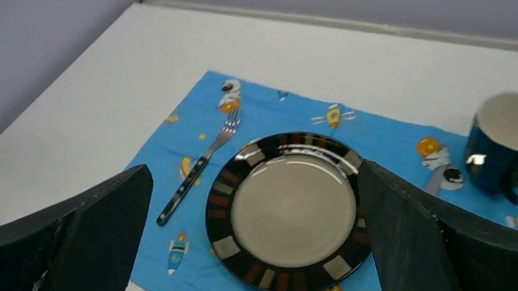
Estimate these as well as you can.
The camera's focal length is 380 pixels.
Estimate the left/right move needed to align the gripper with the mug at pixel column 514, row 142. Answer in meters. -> right by 0.258
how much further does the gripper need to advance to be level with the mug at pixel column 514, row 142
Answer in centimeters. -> 14.5
